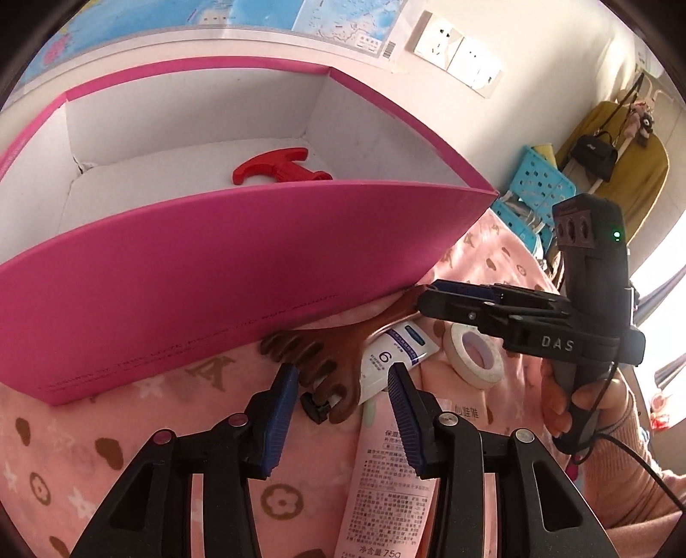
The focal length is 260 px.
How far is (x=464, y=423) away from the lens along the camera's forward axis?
0.072 m

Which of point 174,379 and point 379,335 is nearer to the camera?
point 174,379

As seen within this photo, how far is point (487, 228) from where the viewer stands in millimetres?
341

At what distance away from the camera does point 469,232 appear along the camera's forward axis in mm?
308

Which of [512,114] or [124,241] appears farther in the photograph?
[512,114]

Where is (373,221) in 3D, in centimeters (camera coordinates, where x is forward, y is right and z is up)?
(9.9, 1.1, 3.1)

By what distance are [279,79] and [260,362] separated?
27.6cm

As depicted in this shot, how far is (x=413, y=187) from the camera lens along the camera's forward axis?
0.090m

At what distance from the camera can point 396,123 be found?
7.10 inches

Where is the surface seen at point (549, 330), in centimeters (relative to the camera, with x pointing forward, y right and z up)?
(11.0, 11.1, -1.5)

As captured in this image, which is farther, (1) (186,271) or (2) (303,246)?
(2) (303,246)

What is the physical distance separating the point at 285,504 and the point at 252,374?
74mm

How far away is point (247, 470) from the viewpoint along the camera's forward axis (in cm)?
6.3

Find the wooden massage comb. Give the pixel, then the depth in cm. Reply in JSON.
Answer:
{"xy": [317, 365], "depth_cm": 12.9}

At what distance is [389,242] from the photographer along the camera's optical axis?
0.121 metres

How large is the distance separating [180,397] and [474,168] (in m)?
0.224

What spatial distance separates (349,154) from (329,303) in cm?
17.3

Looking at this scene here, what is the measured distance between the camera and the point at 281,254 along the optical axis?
8.7 cm
